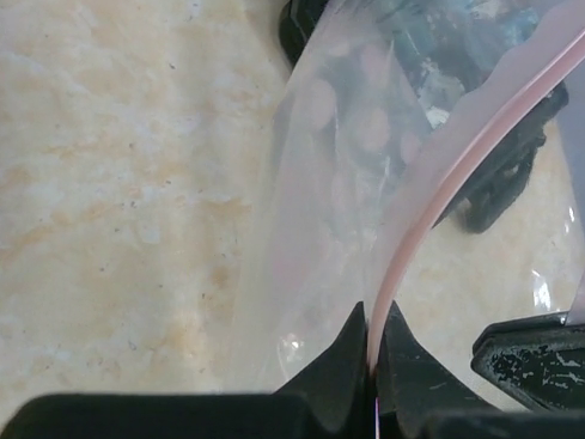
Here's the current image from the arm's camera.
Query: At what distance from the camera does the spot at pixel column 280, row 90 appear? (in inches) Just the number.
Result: 16.9
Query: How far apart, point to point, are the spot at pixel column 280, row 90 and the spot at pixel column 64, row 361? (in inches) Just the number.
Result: 9.8
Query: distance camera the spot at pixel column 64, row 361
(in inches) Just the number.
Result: 12.2
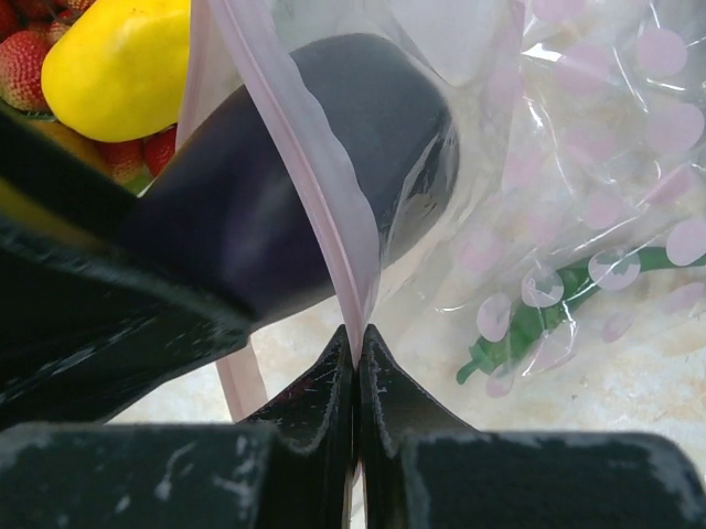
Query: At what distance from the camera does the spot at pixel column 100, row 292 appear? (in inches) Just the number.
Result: 4.0
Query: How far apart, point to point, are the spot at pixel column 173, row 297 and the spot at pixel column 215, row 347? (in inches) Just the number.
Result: 1.1
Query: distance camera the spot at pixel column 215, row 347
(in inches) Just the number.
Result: 5.4
